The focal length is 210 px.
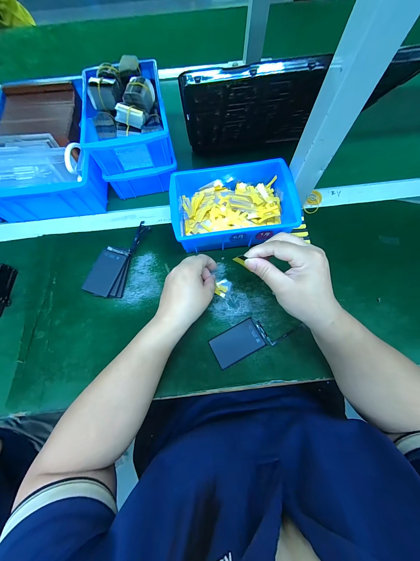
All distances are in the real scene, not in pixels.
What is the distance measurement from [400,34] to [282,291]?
24.7 cm

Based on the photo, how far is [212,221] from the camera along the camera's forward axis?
36.1cm

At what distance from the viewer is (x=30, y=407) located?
300 mm

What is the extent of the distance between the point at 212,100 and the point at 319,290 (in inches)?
11.16

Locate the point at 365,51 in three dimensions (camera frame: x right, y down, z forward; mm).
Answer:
(143, -210, 189)

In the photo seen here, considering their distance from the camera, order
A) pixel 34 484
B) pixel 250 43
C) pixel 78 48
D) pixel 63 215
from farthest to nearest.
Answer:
1. pixel 78 48
2. pixel 250 43
3. pixel 63 215
4. pixel 34 484

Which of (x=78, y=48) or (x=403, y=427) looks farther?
(x=78, y=48)

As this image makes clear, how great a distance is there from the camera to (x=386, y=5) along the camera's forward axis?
164mm

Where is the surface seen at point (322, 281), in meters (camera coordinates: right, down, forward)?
(0.113, 0.001, 0.208)

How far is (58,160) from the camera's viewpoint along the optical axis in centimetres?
37.9

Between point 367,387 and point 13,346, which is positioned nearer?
point 367,387

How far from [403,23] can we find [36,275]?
0.55m

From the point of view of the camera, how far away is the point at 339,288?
0.35 m

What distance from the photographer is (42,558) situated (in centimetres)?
15.7

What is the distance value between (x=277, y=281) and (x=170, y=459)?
8.65 inches

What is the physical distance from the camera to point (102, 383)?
24.9cm

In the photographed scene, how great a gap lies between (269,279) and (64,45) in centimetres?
95.4

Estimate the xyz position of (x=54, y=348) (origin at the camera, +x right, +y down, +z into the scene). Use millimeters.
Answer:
(-247, 107, 327)

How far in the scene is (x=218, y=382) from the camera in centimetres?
30.5

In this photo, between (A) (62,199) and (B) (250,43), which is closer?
(A) (62,199)

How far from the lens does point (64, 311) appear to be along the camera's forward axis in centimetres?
34.5

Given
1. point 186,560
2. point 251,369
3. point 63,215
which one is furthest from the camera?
point 63,215

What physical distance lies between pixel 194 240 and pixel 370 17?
0.27 metres
